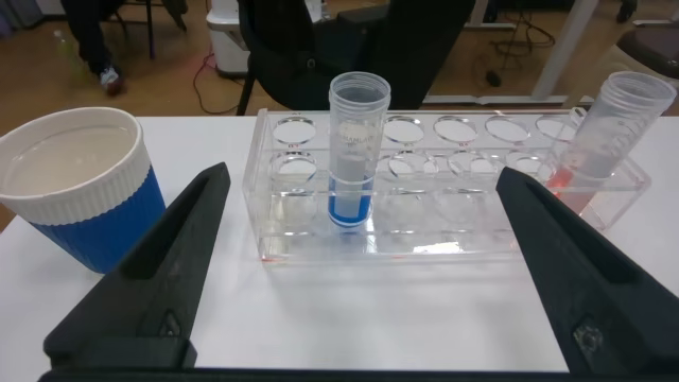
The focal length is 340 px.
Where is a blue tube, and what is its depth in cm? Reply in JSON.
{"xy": [355, 149], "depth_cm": 17.6}
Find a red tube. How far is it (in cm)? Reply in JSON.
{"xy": [614, 134], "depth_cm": 18.0}
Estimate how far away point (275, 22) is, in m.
0.806
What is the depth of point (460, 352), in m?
0.195
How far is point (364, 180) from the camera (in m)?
0.191
